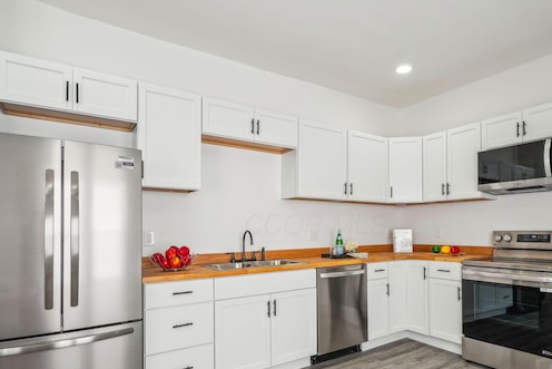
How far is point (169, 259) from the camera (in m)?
2.686
